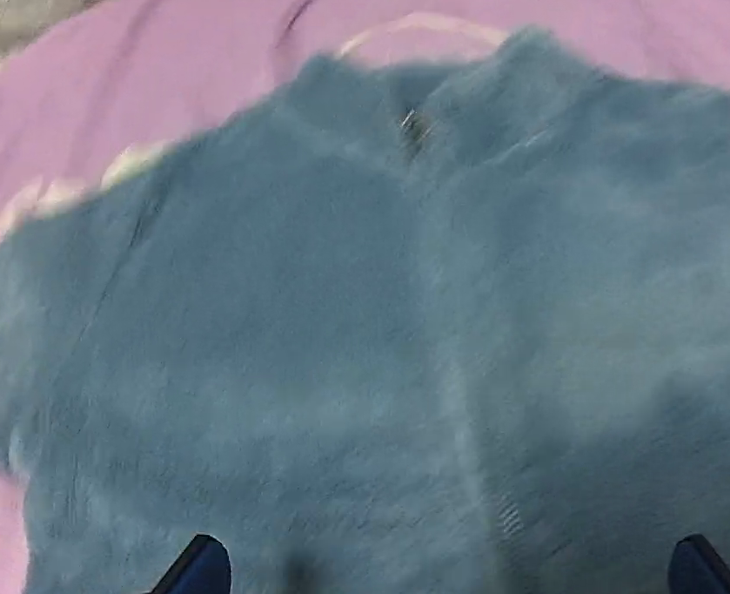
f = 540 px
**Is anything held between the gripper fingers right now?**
Nothing gripped, as far as I can see.

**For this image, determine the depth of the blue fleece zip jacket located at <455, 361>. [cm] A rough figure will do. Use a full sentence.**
The blue fleece zip jacket located at <455, 361> lies at roughly 16 cm from the camera.

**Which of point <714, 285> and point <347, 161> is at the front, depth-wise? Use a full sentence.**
Comparing how far point <714, 285> and point <347, 161> are from the camera, the nearer is point <714, 285>.

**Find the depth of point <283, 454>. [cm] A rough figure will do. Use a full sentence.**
The z-distance from the camera to point <283, 454> is 15 cm.

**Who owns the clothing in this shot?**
Can't tell who owns it from the photo.

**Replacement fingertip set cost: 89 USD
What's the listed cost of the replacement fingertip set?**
The replacement fingertip set costs 89 USD.

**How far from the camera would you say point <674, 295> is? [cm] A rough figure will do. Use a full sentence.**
Point <674, 295> is at a depth of 16 cm.

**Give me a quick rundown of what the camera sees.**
A blue-grey garment with a collar and a front zip is laid out flat on pink fabric. Two dark gripper tips poke in at the bottom edge, and the image is a bit blurry.

